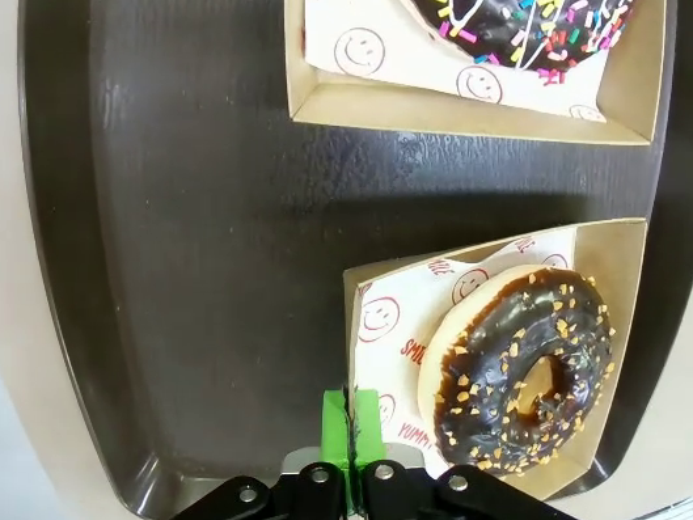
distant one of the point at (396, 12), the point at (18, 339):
point at (18, 339)
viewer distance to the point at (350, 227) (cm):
19
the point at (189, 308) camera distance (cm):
20
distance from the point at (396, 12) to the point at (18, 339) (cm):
23
